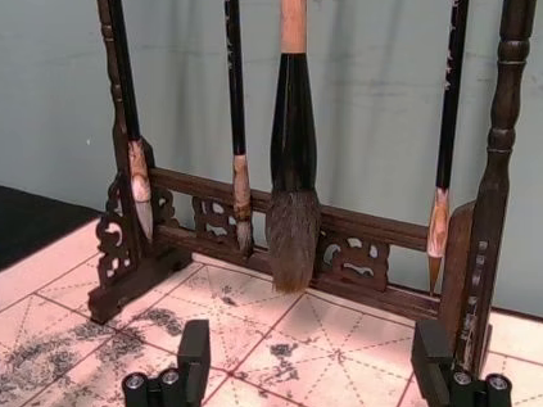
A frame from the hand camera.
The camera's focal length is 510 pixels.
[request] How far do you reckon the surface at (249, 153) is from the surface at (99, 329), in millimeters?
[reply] 183 millimeters
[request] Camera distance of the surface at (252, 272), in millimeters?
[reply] 431 millimeters
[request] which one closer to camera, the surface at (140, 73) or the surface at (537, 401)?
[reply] the surface at (537, 401)
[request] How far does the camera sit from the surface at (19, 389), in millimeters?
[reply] 328 millimeters
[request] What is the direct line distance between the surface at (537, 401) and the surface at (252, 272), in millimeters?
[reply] 227 millimeters
